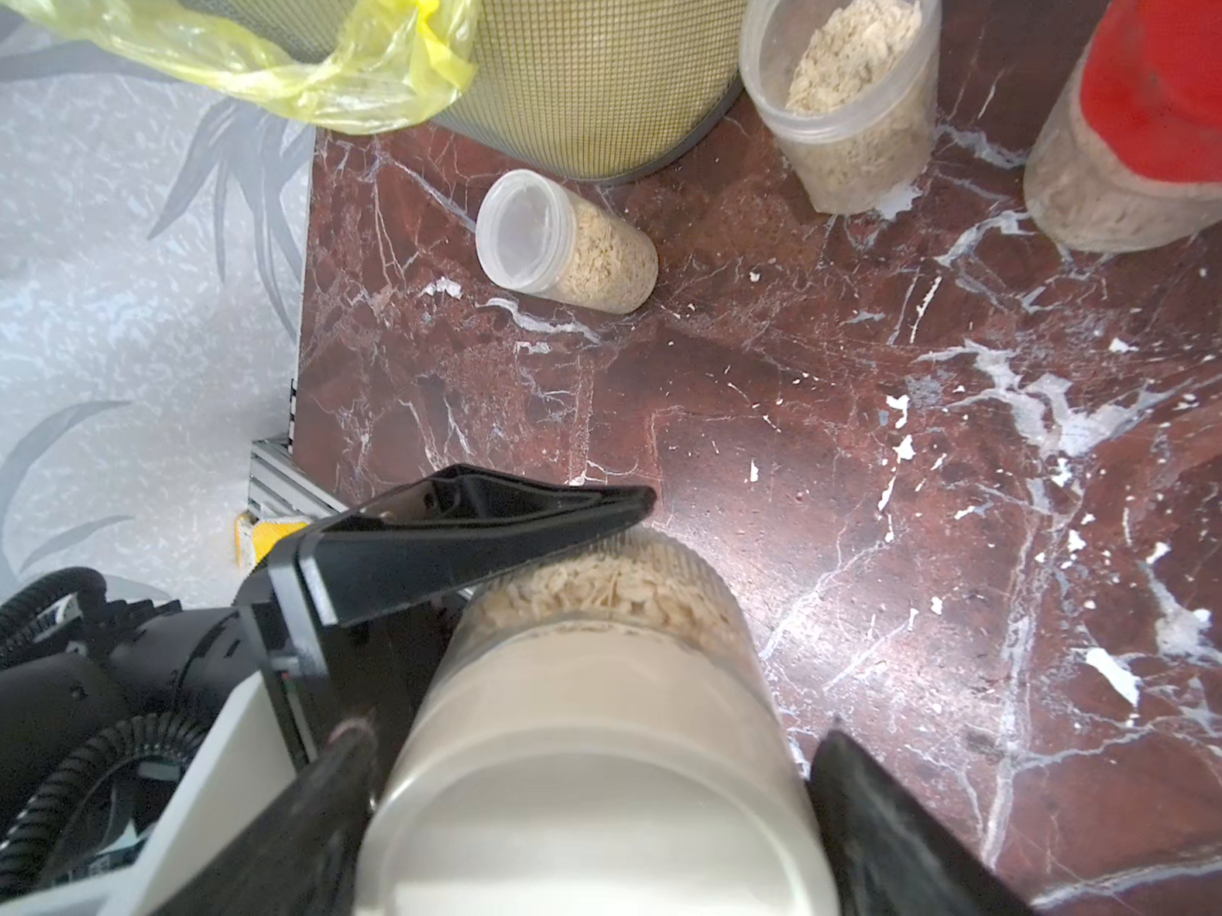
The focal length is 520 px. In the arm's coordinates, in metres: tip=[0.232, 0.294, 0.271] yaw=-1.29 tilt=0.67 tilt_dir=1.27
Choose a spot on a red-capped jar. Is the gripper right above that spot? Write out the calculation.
Red-capped jar: at (1187, 108)
Going straight down, the gripper lands at: (589, 752)
Offset right in the picture ≈ 0.097 m
Offset up in the picture ≈ 0.130 m
Picture right, in the arm's axes = (cos(yaw), sin(yaw)) = (cos(-1.29), sin(-1.29)) = (0.277, -0.961)
Picture up, in the arm's axes = (-sin(yaw), cos(yaw)) = (0.961, 0.277)
Move = offset right × picture right + offset up × picture up = 0.097 × (0.277, -0.961) + 0.130 × (0.961, 0.277) = (0.152, -0.057) m
Target = tip + move = (0.232, 0.294) + (0.152, -0.057) = (0.384, 0.237) m
Length of the move = √(0.152² + (-0.057)²) = 0.162 m
Lined up (within 0.02 m)? 0.162 ≥ 0.02, so no
